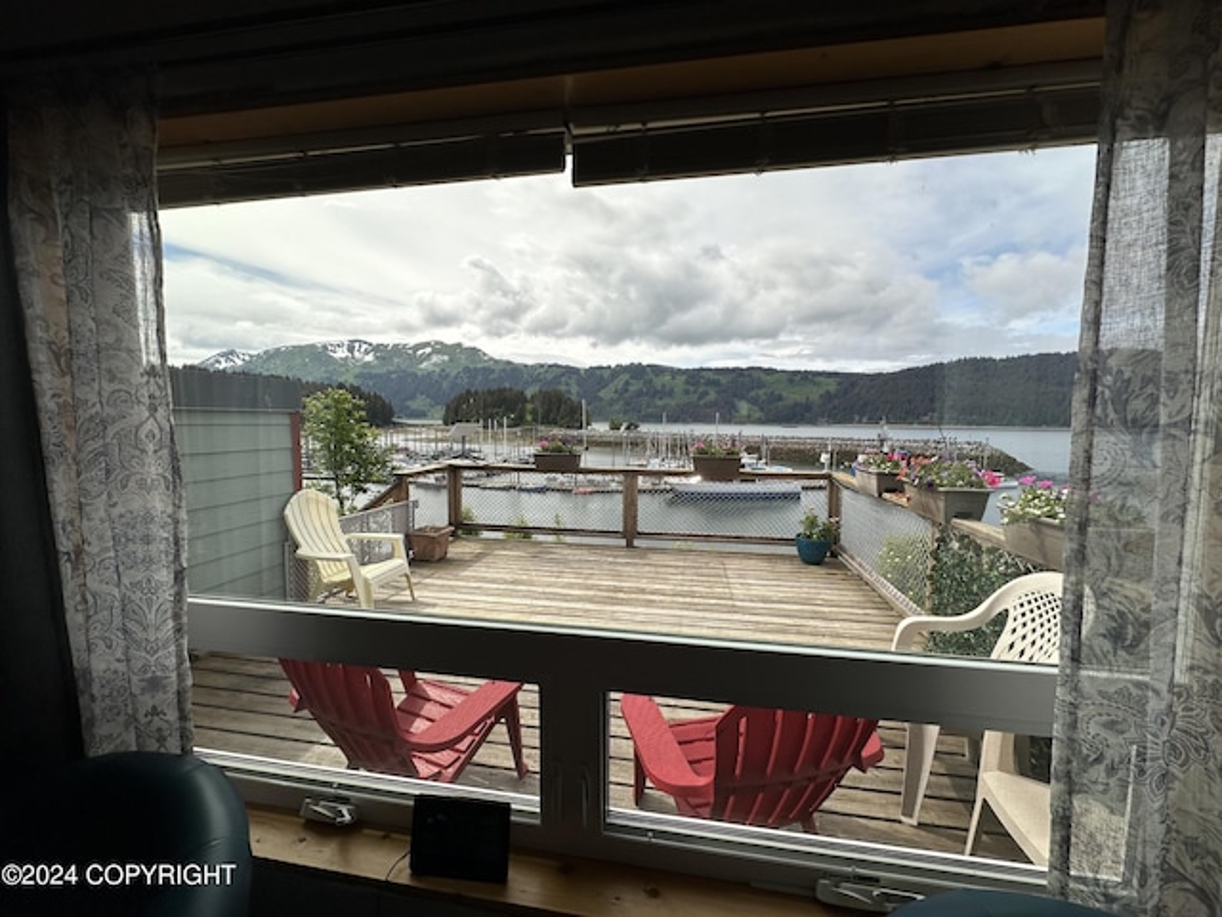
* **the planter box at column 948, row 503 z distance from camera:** 134.4 inches
